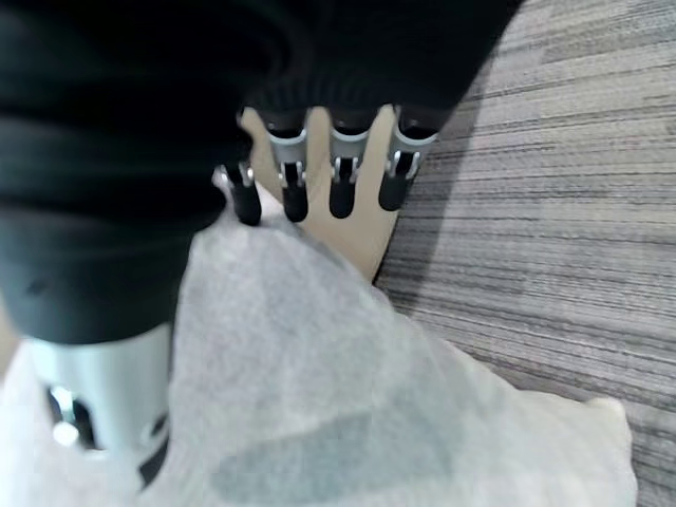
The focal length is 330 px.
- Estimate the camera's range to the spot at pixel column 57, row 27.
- 37 millimetres.
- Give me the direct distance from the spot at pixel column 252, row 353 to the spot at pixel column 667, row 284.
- 446 millimetres.
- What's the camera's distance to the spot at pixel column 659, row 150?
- 398 millimetres.
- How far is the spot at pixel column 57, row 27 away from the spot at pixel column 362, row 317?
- 135 millimetres.
